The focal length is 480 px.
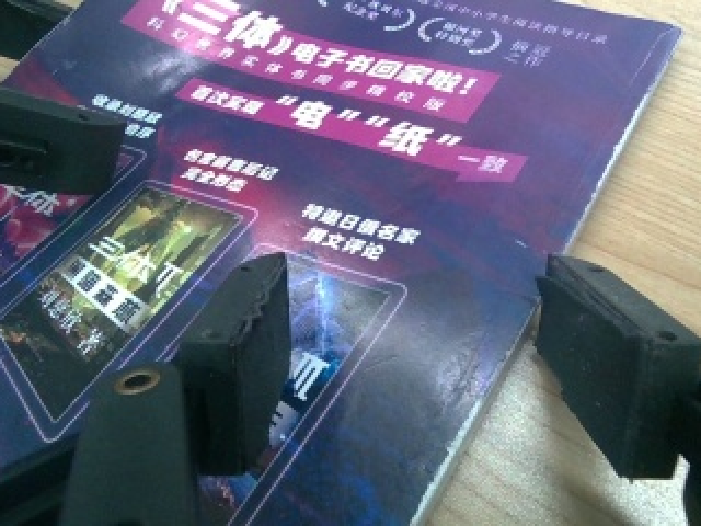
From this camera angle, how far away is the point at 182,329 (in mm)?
98

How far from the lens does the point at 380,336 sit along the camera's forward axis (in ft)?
0.293

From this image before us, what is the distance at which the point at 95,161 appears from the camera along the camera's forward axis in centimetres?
13.0

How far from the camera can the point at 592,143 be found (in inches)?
4.22

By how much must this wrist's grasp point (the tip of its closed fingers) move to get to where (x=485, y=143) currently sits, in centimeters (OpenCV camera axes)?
(1.8, -3.6, 0.3)

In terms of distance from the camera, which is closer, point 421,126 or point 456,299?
point 456,299

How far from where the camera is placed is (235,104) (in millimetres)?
151

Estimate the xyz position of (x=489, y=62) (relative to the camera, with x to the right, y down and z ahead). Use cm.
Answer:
(4.3, -6.2, 14.5)

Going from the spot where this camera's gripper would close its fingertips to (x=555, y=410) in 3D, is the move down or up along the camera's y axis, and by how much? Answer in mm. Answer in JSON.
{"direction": "down", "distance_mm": 25}

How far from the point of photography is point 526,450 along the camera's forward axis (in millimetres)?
94

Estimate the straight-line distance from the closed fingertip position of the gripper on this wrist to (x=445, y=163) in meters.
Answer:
0.031

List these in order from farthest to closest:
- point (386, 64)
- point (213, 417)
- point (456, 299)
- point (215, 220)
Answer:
point (386, 64) → point (215, 220) → point (456, 299) → point (213, 417)

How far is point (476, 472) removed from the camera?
0.308 feet

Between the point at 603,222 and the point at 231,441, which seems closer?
the point at 231,441

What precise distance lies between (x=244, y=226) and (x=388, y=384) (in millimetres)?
51

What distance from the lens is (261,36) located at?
168 millimetres

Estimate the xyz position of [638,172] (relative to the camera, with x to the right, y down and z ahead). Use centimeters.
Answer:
(7.8, -2.5, 12.4)

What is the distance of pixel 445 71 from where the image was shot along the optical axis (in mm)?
146

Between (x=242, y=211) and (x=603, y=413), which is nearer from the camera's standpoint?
(x=603, y=413)

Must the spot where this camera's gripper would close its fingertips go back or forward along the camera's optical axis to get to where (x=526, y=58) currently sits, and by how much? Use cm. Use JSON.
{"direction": "forward", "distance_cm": 3.2}

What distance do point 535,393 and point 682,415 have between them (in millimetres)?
38

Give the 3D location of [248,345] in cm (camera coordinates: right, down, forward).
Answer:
(-1.5, 1.2, 7.0)

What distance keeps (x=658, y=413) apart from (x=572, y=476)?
0.034 meters

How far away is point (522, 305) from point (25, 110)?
113 millimetres

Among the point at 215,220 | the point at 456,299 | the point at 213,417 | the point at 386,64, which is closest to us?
the point at 213,417

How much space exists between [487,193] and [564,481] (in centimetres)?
6.0
